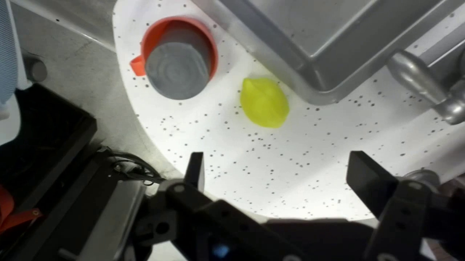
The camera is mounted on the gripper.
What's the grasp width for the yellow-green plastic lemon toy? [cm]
4.3
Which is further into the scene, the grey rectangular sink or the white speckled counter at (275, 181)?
white speckled counter
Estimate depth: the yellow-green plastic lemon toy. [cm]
22.4
